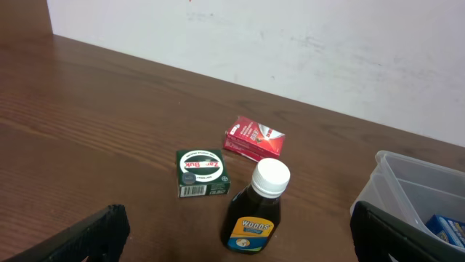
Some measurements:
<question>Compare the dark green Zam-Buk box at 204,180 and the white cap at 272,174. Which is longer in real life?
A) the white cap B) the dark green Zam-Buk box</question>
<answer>B) the dark green Zam-Buk box</answer>
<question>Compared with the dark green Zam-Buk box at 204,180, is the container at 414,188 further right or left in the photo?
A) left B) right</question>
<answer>B) right</answer>
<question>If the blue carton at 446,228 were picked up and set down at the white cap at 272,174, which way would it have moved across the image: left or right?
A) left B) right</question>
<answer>A) left</answer>
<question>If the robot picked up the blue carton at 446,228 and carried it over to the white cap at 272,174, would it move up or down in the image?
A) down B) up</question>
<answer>B) up</answer>
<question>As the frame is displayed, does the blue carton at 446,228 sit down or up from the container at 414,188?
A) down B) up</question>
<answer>A) down</answer>
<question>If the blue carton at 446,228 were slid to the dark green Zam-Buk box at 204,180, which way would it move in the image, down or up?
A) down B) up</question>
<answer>B) up</answer>
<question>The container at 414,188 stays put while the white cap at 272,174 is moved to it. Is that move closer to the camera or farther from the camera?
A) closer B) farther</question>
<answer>B) farther</answer>
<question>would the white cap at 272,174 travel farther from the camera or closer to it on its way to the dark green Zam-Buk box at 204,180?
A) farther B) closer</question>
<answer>A) farther</answer>
